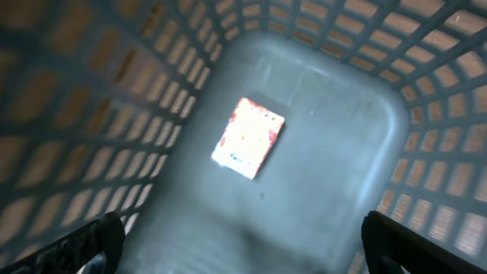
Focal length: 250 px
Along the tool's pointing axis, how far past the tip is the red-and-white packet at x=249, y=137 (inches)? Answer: 5.9
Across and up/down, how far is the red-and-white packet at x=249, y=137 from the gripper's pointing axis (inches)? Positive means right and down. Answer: (0.2, 1.4)
